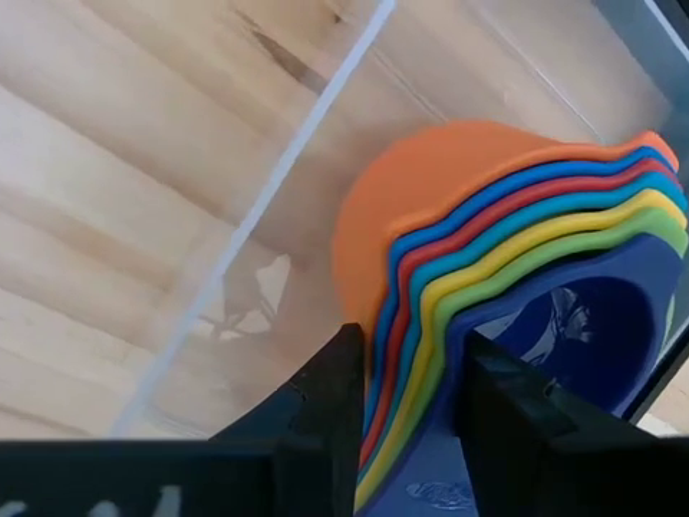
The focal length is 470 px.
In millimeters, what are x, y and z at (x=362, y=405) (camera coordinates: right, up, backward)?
(4, -28, -90)

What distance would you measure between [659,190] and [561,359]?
0.153 feet

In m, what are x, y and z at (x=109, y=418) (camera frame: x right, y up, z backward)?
(-0.081, -0.055, -0.164)

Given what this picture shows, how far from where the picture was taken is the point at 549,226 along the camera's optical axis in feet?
0.31

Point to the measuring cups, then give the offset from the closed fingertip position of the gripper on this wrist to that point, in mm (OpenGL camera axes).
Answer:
(527,244), offset (22, 22, 15)

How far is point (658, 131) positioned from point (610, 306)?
125mm

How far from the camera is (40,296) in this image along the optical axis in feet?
0.48

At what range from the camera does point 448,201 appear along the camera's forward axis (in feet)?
0.32

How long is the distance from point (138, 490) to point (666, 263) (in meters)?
0.11

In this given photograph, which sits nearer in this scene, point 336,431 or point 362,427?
point 336,431

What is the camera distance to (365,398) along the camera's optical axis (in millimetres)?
99

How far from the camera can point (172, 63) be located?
0.14m

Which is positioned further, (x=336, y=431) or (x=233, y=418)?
(x=233, y=418)

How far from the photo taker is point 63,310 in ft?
0.49

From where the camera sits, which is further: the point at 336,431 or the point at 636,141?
the point at 636,141

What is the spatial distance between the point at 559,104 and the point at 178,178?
0.14 meters

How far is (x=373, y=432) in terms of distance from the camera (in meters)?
0.10

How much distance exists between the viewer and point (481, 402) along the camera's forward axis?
0.08m
